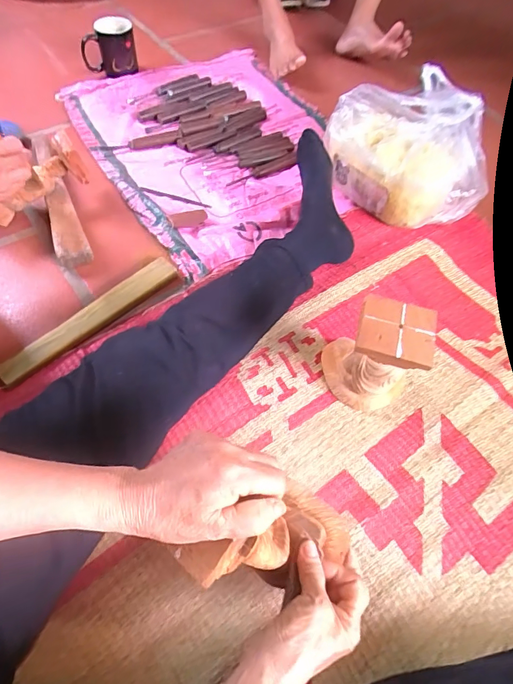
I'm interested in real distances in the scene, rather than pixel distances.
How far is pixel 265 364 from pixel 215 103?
2.075 ft

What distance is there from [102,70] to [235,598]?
1045 millimetres

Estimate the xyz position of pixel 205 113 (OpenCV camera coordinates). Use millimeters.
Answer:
(-107, -483, 872)

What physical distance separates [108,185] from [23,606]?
0.659 meters

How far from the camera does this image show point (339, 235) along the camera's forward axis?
66.2cm

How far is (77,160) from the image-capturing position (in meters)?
0.647

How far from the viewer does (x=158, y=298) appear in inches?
25.19

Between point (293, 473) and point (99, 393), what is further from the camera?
point (293, 473)

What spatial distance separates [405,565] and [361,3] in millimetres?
1173

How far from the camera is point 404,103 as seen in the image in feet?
2.336

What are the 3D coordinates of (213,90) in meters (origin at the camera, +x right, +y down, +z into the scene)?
(-0.094, -0.555, 0.913)

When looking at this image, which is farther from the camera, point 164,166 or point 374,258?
point 164,166

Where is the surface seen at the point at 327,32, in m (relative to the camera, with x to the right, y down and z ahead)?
(0.180, -0.784, 1.047)

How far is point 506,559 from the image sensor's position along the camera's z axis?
1.545ft

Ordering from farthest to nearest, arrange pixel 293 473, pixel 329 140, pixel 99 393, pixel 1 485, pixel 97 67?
1. pixel 97 67
2. pixel 329 140
3. pixel 293 473
4. pixel 99 393
5. pixel 1 485

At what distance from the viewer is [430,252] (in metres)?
0.693

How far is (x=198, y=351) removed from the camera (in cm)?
49.9

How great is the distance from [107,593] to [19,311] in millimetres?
409

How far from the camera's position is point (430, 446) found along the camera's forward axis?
1.757ft

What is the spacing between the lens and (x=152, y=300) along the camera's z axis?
635mm

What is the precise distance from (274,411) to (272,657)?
277 mm

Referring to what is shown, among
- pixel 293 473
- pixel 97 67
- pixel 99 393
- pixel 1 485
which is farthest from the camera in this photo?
pixel 97 67

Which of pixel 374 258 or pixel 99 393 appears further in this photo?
pixel 374 258
